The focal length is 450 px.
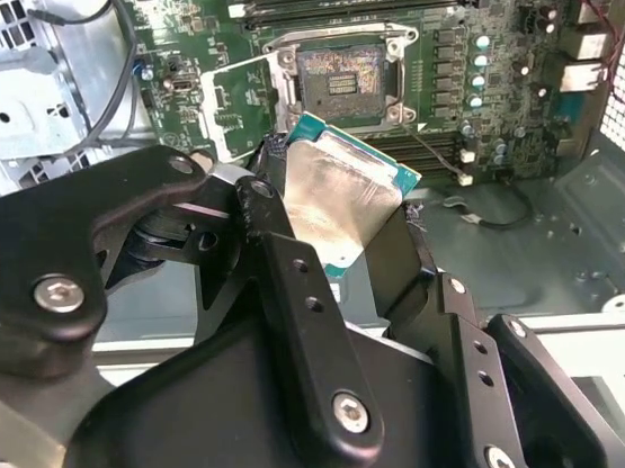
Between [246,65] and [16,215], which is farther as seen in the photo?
[246,65]

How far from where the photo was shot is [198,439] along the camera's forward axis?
56 mm

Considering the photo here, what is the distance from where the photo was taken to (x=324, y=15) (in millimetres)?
280

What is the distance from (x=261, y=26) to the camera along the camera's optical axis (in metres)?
0.28

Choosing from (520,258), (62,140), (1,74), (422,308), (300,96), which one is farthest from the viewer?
(300,96)

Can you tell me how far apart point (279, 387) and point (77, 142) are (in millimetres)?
233

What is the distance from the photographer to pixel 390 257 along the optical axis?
0.14 meters

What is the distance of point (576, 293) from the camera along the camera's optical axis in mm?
253

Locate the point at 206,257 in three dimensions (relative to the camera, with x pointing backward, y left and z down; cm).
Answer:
(-10.8, 2.6, 0.6)

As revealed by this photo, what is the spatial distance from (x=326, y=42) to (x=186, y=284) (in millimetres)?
184

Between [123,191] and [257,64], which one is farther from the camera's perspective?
[257,64]

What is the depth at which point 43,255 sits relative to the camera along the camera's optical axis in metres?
0.06

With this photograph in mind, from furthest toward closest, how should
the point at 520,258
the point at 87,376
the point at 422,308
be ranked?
the point at 520,258, the point at 422,308, the point at 87,376

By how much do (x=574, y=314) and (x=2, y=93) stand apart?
324mm

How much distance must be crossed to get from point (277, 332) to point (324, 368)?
0.036 ft

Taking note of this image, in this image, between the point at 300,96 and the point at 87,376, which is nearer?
the point at 87,376

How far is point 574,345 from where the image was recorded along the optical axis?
0.24 meters

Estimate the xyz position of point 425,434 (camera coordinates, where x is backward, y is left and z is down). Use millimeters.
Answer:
(-75, -19, 33)

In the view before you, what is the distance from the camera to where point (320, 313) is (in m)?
0.08

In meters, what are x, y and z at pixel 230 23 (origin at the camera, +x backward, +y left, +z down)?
(-0.285, 0.054, -0.138)

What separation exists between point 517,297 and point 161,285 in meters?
0.22

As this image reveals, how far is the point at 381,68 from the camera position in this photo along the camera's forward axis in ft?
0.98

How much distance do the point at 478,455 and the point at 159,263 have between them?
73mm
